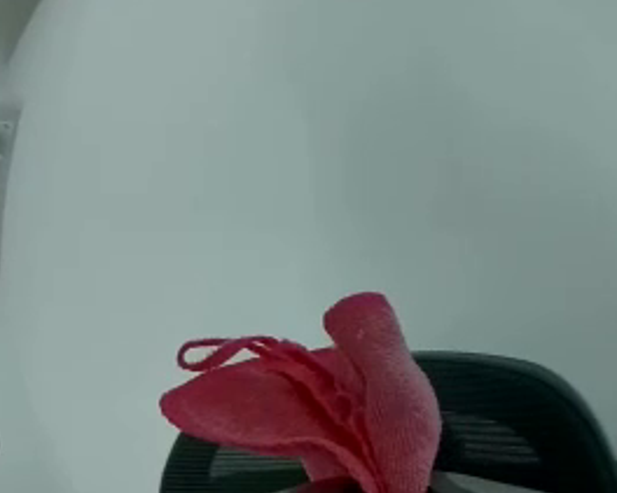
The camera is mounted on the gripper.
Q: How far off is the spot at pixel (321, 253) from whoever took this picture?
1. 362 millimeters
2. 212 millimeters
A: 1
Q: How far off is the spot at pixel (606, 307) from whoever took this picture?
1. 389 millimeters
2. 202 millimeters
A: 2
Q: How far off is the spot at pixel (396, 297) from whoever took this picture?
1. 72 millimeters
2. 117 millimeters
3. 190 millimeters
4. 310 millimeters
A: 4
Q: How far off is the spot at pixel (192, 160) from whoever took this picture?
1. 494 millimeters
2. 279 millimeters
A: 1
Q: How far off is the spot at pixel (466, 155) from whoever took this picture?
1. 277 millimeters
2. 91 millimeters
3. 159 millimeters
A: 1
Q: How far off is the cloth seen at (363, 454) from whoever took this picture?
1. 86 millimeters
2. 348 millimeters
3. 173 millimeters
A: 1
